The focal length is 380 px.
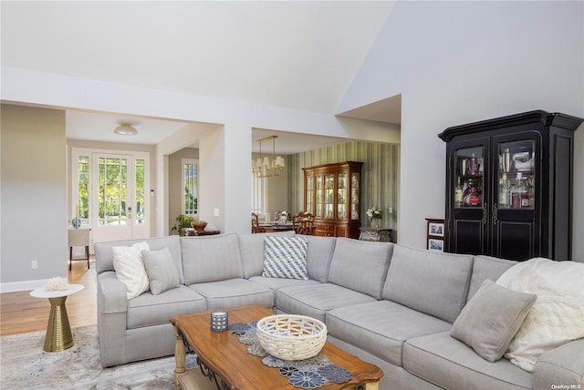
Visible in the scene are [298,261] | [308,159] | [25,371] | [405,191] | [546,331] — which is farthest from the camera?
[308,159]

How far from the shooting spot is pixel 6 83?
3723mm

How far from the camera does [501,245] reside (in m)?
3.27

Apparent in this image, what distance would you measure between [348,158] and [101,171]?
5.46 m

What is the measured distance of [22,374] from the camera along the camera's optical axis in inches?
104

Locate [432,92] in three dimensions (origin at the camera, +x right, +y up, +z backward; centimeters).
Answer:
(158, 116, -430)

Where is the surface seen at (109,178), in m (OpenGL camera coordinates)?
(-4.06, 0.38, -8.49)

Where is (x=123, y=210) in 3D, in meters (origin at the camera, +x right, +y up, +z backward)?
(-3.82, -0.34, -8.64)

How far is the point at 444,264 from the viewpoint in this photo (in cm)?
265

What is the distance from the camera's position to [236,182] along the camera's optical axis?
500cm

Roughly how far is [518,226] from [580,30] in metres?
1.66

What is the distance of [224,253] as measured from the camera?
383 cm

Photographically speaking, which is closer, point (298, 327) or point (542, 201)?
point (298, 327)

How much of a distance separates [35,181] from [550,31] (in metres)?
6.13

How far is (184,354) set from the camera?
2.45 m

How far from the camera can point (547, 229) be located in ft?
9.58

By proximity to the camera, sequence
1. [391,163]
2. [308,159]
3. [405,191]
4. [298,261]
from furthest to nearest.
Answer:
[308,159] > [391,163] > [405,191] > [298,261]

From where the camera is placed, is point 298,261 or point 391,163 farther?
point 391,163

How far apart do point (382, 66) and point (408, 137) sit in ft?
3.33

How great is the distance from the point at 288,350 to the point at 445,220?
257 centimetres

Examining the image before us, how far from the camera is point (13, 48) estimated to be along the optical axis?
3.61 m

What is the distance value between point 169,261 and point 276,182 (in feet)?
23.8

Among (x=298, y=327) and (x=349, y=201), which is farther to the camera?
(x=349, y=201)
